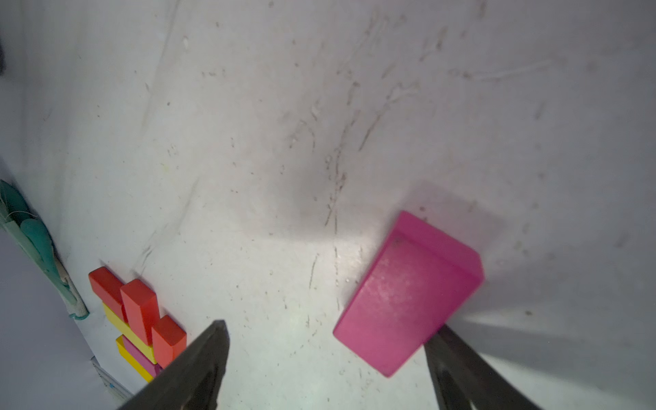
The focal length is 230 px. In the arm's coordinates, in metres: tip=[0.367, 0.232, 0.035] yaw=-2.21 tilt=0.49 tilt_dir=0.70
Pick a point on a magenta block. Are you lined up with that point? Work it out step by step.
Magenta block: pixel (408, 294)
Where the gripper would land: (344, 298)
Error right in the picture ≈ 0.029 m
Error up in the picture ≈ 0.025 m
Picture right, in the arm's axes = (cos(yaw), sin(yaw)) = (cos(-2.21), sin(-2.21)) = (-0.597, -0.803)
Picture up, in the arm's axes = (-sin(yaw), cos(yaw)) = (0.803, -0.597)
Move = error right × picture right + error up × picture up = 0.029 × (-0.597, -0.803) + 0.025 × (0.803, -0.597) = (0.003, -0.038) m
Target = tip + move = (0.367, 0.232) + (0.003, -0.038) = (0.370, 0.194) m
Distance to move = √(0.003² + (-0.038)²) = 0.038 m
Lined up (within 0.02 m)? 0.038 ≥ 0.02, so no
